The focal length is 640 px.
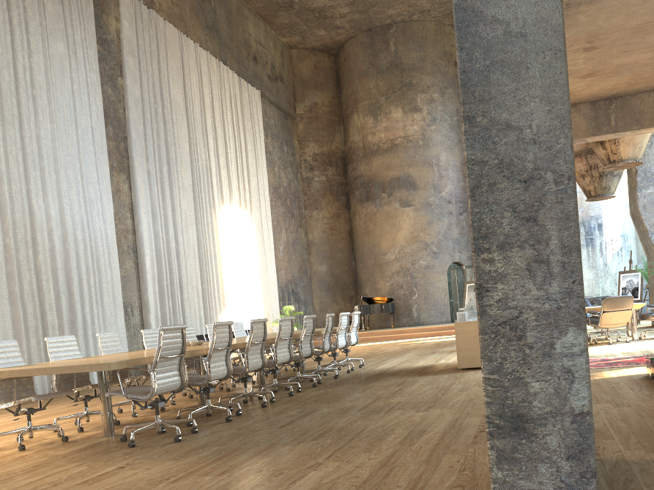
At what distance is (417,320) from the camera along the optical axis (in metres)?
24.0

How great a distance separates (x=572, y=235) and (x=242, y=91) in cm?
1940

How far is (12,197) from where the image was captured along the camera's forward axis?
1114 cm

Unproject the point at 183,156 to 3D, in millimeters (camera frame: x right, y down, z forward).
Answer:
(-3632, -2192, 16898)

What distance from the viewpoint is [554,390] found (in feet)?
8.80

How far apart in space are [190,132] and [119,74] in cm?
268

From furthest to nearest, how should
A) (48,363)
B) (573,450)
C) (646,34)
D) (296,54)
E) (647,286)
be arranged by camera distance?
(296,54), (647,286), (646,34), (48,363), (573,450)

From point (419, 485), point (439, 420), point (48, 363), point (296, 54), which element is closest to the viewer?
point (419, 485)

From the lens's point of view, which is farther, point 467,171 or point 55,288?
point 55,288

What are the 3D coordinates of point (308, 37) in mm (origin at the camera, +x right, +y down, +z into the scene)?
(-678, -7736, 25810)

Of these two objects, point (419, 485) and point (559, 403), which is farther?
point (419, 485)

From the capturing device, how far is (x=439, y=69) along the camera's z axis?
25.2m

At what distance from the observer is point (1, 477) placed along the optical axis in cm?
461

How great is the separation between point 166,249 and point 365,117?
12.3m

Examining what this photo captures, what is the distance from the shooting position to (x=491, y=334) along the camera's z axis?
110 inches

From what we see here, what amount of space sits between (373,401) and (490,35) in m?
4.79

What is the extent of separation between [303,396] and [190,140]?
1103 centimetres

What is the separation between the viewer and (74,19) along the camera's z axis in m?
13.6

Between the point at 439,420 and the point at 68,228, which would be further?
the point at 68,228

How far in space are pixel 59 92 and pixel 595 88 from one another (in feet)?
30.9

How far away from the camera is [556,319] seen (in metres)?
2.71

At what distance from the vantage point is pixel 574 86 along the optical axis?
930 centimetres

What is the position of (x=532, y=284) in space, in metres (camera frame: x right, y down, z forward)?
(0.88, 0.17, 2.75)
